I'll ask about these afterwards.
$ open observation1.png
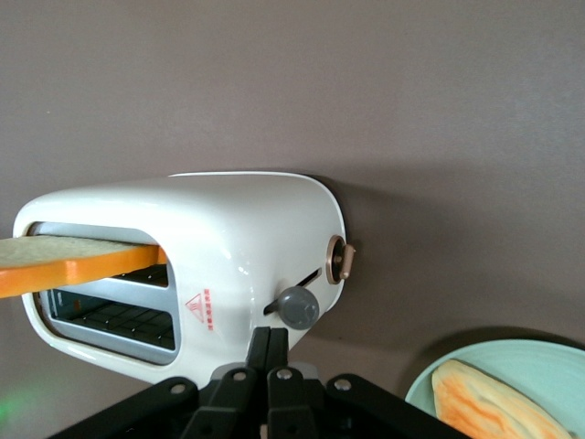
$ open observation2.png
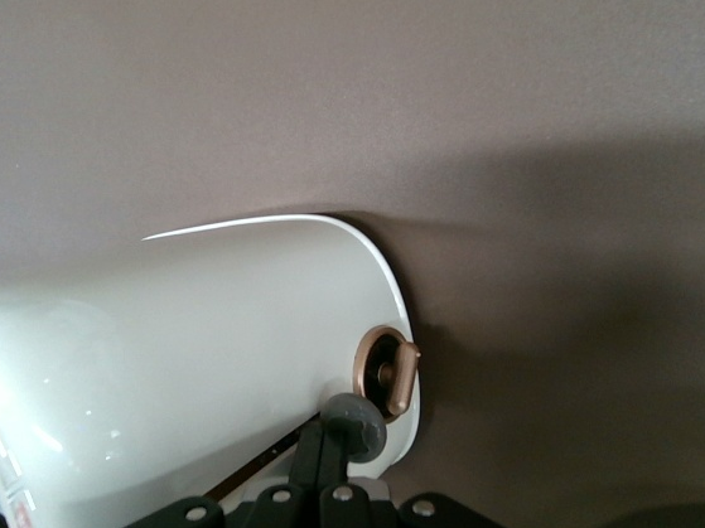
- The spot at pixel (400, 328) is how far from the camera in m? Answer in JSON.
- {"answer_m": 0.210}
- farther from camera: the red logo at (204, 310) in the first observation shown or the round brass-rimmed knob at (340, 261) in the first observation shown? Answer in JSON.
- {"answer": "round brass-rimmed knob"}
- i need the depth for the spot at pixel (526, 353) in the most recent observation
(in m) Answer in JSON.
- {"answer_m": 0.201}
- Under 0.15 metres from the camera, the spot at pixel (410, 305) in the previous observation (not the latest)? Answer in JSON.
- {"answer": false}
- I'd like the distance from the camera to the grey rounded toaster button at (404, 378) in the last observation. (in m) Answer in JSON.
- {"answer_m": 0.192}
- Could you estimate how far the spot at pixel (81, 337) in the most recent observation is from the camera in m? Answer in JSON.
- {"answer_m": 0.127}
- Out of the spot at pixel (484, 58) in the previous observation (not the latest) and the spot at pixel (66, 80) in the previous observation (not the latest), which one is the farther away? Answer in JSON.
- {"answer": "spot at pixel (66, 80) in the previous observation (not the latest)"}
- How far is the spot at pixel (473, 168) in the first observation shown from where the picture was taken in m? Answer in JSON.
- {"answer_m": 0.267}
